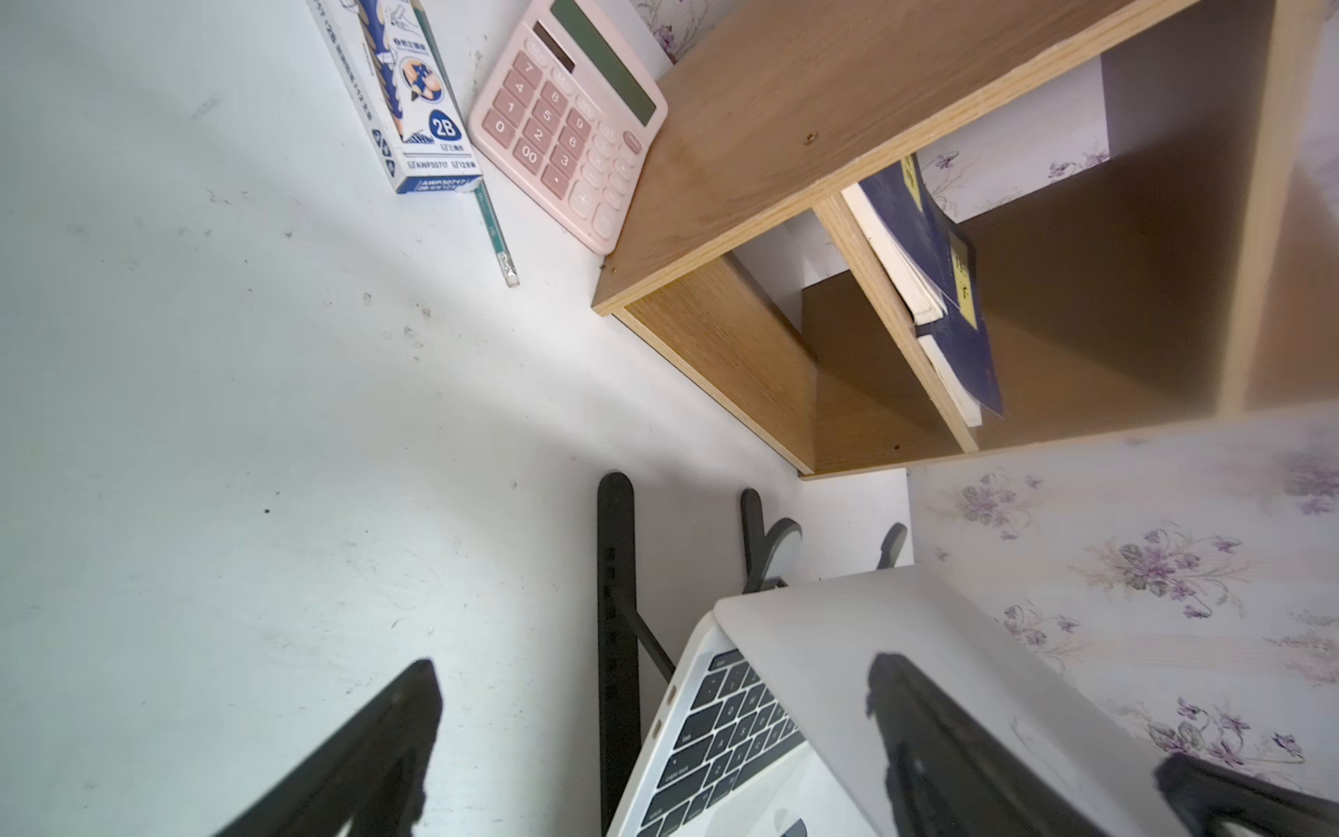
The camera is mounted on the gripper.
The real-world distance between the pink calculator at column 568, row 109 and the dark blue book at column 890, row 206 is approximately 224 millimetres.
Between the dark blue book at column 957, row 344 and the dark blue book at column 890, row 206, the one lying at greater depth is the dark blue book at column 957, row 344.
